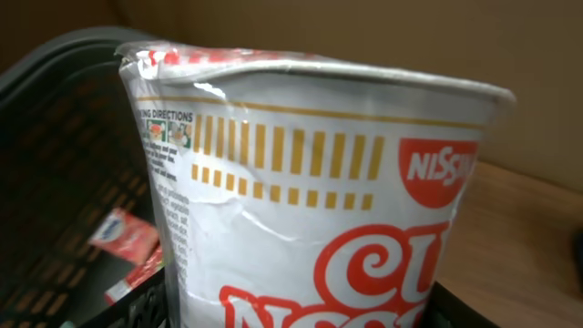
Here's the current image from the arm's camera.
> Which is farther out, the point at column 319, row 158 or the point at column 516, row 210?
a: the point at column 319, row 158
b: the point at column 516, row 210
b
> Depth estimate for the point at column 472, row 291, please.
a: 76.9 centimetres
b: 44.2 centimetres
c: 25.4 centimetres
b
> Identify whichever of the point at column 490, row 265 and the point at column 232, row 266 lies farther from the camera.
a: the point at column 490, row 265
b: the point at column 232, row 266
a
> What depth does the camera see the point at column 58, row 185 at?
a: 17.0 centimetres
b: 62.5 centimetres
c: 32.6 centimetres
c
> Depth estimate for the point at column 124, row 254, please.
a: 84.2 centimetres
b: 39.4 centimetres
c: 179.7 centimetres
b
